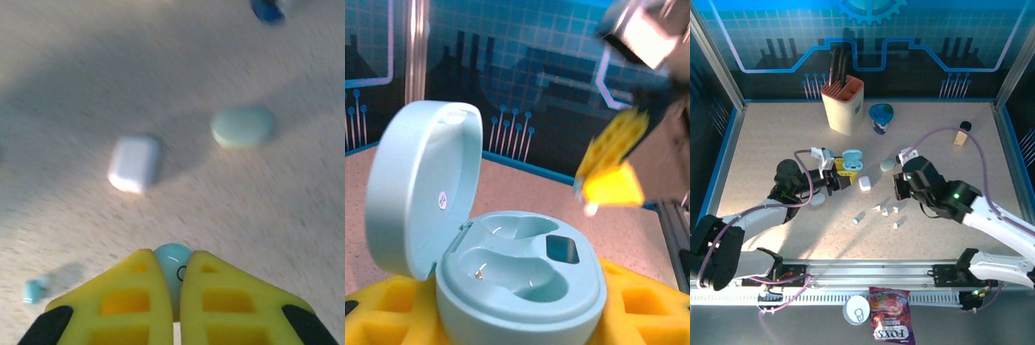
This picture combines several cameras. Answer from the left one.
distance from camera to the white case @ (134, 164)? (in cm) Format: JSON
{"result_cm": 31.6}
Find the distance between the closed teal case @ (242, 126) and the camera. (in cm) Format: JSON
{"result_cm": 31.8}
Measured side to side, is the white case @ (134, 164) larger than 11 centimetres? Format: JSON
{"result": false}
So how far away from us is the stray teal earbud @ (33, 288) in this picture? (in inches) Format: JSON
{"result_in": 11.3}
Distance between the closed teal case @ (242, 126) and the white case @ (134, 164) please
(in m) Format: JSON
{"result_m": 0.114}
